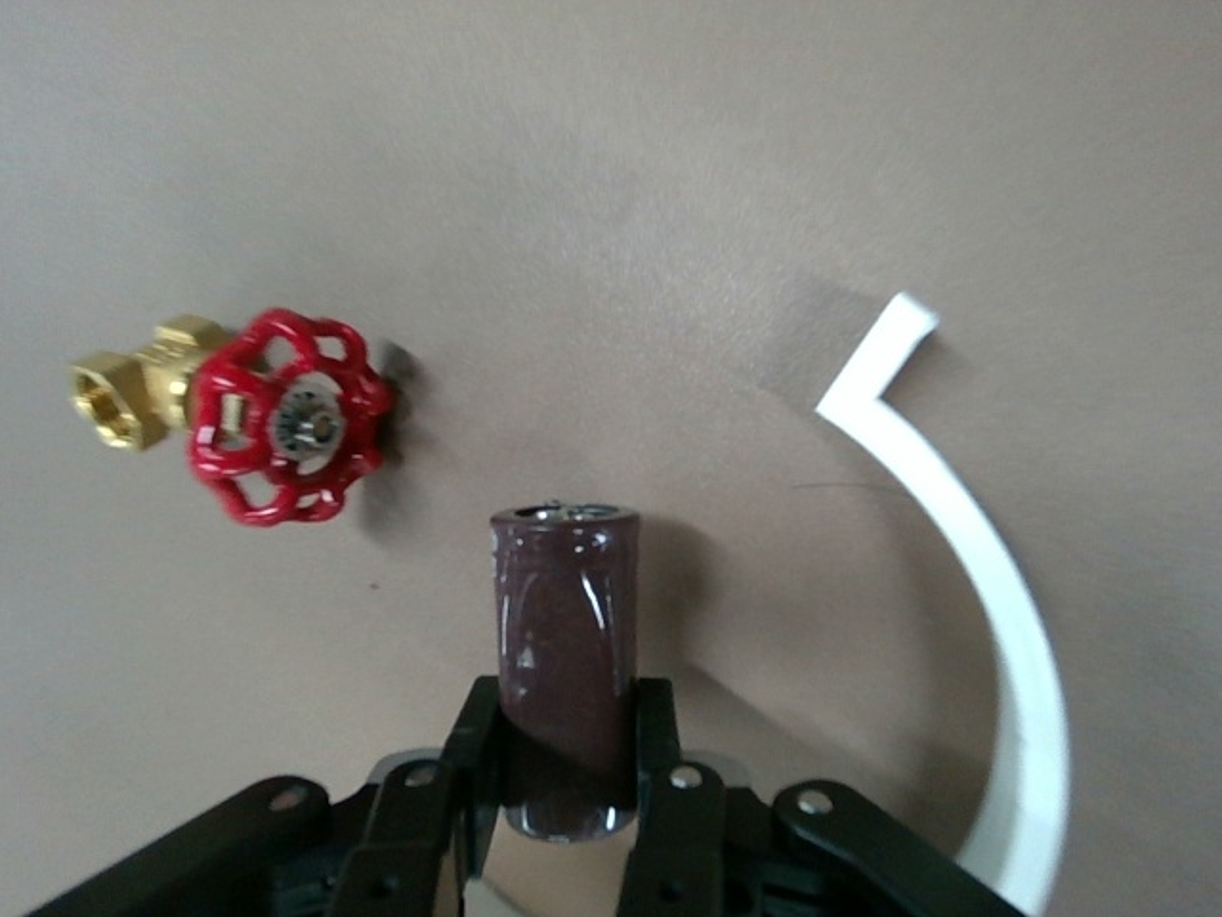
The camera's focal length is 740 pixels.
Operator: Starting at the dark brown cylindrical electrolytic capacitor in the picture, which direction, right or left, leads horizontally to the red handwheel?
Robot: left
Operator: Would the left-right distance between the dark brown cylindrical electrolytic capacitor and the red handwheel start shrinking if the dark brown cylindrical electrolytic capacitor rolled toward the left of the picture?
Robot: yes
